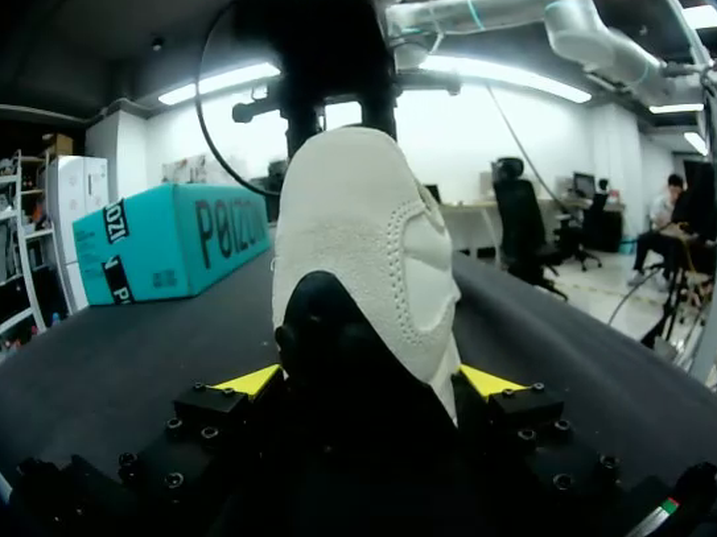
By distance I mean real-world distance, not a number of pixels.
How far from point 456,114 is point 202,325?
11.844 ft

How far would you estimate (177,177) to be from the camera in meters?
2.915

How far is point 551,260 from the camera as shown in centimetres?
166.4

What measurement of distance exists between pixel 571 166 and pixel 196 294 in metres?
4.765

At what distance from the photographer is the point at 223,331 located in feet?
0.735

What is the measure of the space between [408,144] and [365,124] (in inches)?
126.18

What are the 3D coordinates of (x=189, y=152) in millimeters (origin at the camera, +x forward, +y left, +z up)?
(2877, 2179, 1480)

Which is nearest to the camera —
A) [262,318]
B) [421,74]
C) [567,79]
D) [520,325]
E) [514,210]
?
[421,74]

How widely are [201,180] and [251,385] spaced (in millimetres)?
3608

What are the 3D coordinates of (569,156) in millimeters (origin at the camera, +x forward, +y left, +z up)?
(3130, -3229, 1747)

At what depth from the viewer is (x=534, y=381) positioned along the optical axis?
11.7 cm

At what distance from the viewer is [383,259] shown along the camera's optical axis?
7.9 cm

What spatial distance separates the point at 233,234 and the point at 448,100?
11.242 feet

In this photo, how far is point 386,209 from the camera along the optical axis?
8.2 centimetres

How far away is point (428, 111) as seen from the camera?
2.921m

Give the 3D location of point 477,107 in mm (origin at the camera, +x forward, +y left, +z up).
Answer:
(2925, -1506, 2083)

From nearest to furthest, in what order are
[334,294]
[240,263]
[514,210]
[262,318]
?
[334,294], [262,318], [240,263], [514,210]

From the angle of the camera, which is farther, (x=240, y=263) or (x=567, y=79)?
(x=567, y=79)

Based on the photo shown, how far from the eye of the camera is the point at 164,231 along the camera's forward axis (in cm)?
30.6

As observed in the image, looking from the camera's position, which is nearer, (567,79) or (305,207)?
(305,207)

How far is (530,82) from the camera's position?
261.8 centimetres

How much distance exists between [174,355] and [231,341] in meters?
0.052

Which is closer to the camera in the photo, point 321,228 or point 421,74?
point 321,228
